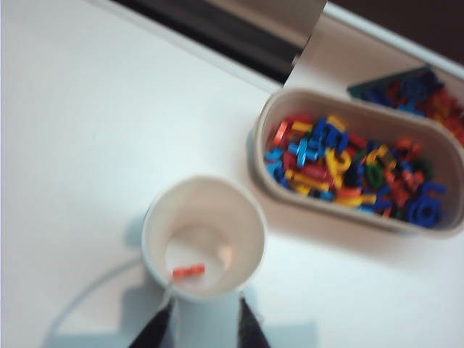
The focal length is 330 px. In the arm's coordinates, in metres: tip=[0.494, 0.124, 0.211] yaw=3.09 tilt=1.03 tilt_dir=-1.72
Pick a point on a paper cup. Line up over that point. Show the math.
Paper cup: at (204, 235)
Where the gripper would land: (185, 325)
Error right in the picture ≈ 0.009 m
Error up in the picture ≈ 0.067 m
Picture right, in the arm's axes = (cos(yaw), sin(yaw)) = (cos(3.09), sin(3.09)) = (-0.999, 0.052)
Picture up, in the arm's axes = (-sin(yaw), cos(yaw)) = (-0.052, -0.999)
Move = error right * picture right + error up * picture up = 0.009 * (-0.999, 0.052) + 0.067 * (-0.052, -0.999) = (-0.012, -0.066) m
New position = tip + move = (0.494, 0.124) + (-0.012, -0.066) = (0.482, 0.058) m
Length of the move = sqrt((-0.012)^2 + (-0.066)^2) = 0.067 m
Lined up before moving (within 0.02 m)? 0.067 >= 0.02, so no
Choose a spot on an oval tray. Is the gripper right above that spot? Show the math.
Oval tray: at (270, 115)
Where the gripper would land: (185, 325)
Error right in the picture ≈ 0.059 m
Error up in the picture ≈ 0.171 m
Picture right, in the arm's axes = (cos(yaw), sin(yaw)) = (cos(3.09), sin(3.09)) = (-0.999, 0.052)
Picture up, in the arm's axes = (-sin(yaw), cos(yaw)) = (-0.052, -0.999)
Move = error right * picture right + error up * picture up = 0.059 * (-0.999, 0.052) + 0.171 * (-0.052, -0.999) = (-0.068, -0.168) m
New position = tip + move = (0.494, 0.124) + (-0.068, -0.168) = (0.426, -0.044) m
Length of the move = sqrt((-0.068)^2 + (-0.168)^2) = 0.181 m
Lined up (within 0.02 m)? 0.181 >= 0.02, so no
